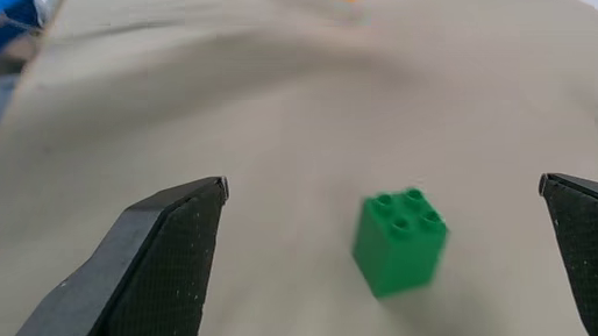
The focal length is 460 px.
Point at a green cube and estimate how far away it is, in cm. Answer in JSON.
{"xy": [400, 236], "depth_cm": 20.0}
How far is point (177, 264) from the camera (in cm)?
7.5
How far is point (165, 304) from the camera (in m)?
0.070
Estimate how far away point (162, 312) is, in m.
0.069
